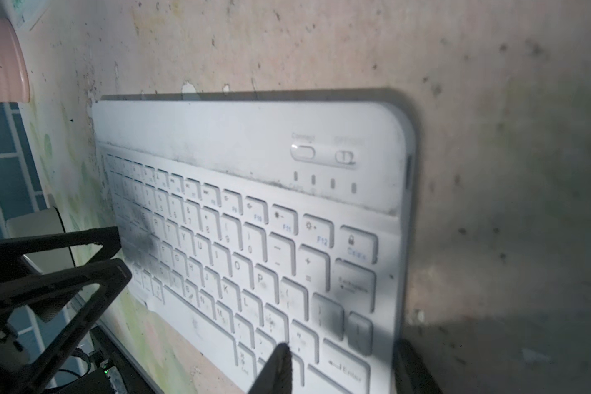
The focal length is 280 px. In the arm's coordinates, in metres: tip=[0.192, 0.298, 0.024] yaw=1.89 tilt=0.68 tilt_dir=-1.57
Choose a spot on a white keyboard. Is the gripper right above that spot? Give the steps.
White keyboard: pixel (260, 264)
Where the gripper would land: (349, 340)
Gap right in the image ≈ -0.046 m
Gap up in the image ≈ 0.013 m
Image right, in the arm's axes = (cos(yaw), sin(yaw)) = (cos(1.89), sin(1.89)) = (-0.314, 0.949)
Image up, in the arm's axes = (-sin(yaw), cos(yaw)) = (-0.949, -0.314)
Move = gap right · image right + gap up · image up = -0.046 · (-0.314, 0.949) + 0.013 · (-0.949, -0.314) = (0.002, -0.048) m
Goal = tip + move = (0.192, 0.298) + (0.002, -0.048) = (0.194, 0.250) m
Distance to move = √(0.002² + (-0.048)²) = 0.048 m
Lined up (within 0.02 m)? 0.048 ≥ 0.02, so no
